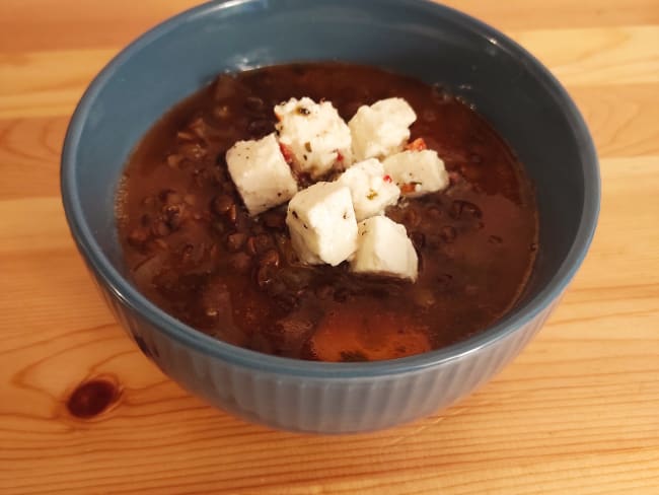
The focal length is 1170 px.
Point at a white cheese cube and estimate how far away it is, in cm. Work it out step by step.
Location: (322, 223)
Endpoints: (320, 183), (324, 262)
Apparent size = √((324 − 320)² + (262 − 183)²) = 79 px
Real size ≈ 2.2 cm
Depth = focal length × real size ÷ apparent size = 1170 × 2.2 ÷ 79 = 32.6 cm
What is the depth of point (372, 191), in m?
0.337
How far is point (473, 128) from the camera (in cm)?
38.2
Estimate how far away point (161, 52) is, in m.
0.367
